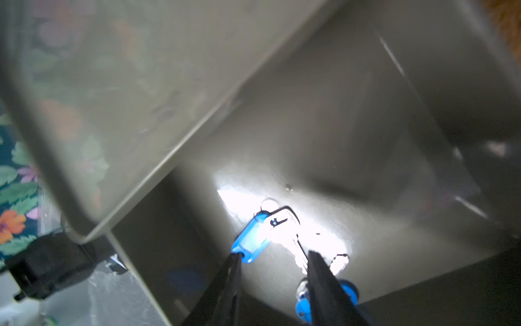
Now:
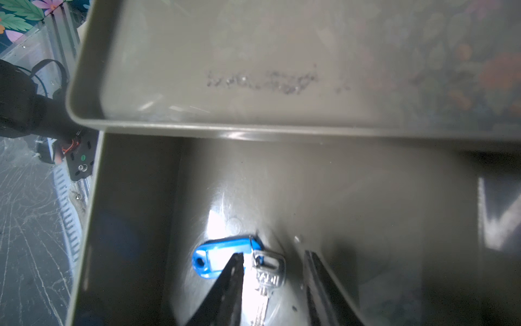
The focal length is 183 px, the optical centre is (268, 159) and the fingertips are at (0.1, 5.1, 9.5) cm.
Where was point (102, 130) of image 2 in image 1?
[107, 230]
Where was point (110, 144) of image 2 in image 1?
[119, 235]
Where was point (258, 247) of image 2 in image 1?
[266, 216]
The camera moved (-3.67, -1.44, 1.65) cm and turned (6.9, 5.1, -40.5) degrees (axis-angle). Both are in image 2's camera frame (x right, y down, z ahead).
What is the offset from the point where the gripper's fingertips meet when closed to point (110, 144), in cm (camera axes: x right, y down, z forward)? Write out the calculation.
Same point in image 1: (119, 235)
Lens distortion: small, but non-square pixels can throw off triangulation
Estimated depth: about 9.1 cm
Right of the camera = (x - centre x) * depth / focal length = (110 - 268) * 9.1 / 183 = -7.9 cm
Down from the camera = (y - centre y) * depth / focal length = (144 - 159) * 9.1 / 183 = -0.7 cm
Offset = (right, down, depth) - fingertips = (-7.9, -0.7, 9.1) - (0.1, 5.1, 9.5) = (-8.0, -5.8, -0.4) cm
Between the fingers? no
